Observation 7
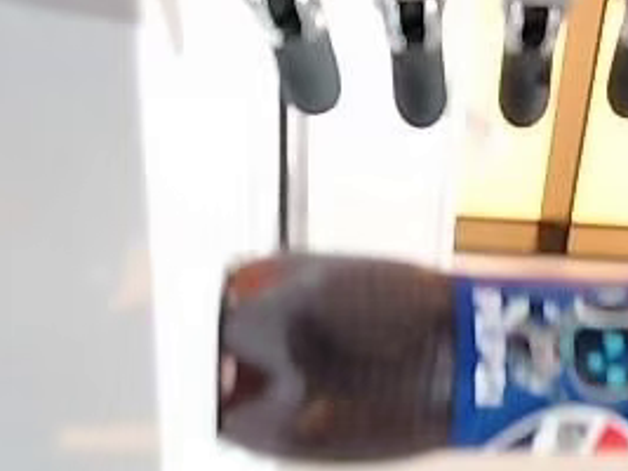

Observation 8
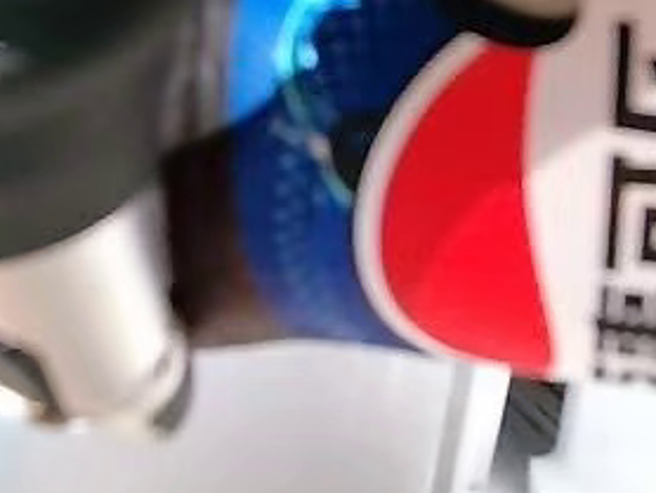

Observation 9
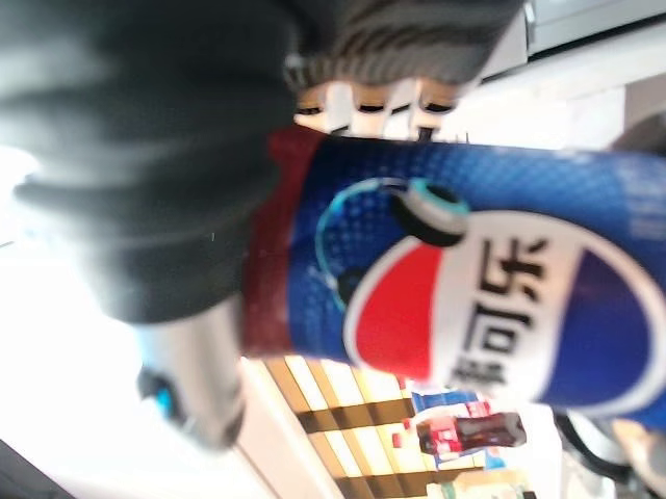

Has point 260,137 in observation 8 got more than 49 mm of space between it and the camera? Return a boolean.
true
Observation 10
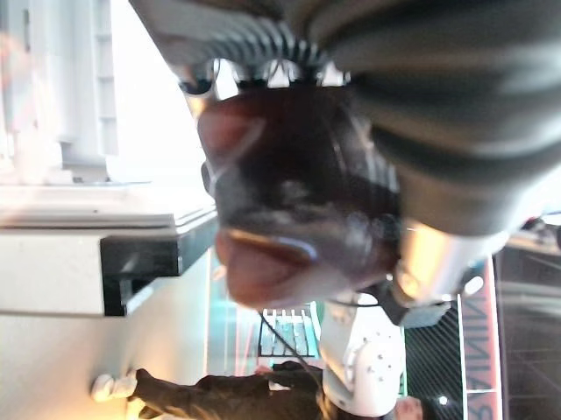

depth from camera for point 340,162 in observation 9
79 mm
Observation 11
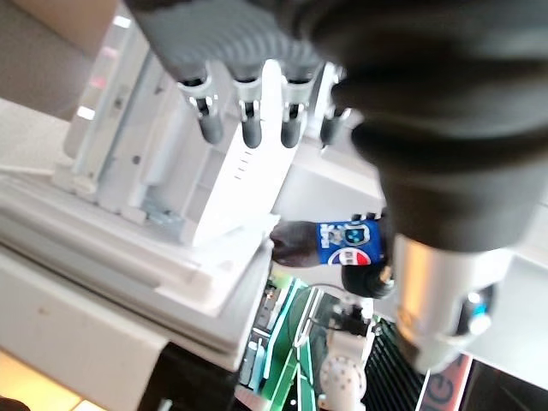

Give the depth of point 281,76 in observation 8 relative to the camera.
77 mm
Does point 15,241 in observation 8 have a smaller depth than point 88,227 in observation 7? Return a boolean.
true
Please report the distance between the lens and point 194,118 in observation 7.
194 mm
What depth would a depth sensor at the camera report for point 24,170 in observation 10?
237 mm
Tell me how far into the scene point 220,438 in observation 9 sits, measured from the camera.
86 mm
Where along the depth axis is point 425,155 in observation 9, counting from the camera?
77 mm
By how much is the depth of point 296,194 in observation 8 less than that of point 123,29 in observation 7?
70 mm
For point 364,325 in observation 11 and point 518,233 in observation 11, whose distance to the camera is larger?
point 364,325 in observation 11
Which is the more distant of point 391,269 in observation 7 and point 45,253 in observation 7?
point 391,269 in observation 7
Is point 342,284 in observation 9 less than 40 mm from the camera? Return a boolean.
false
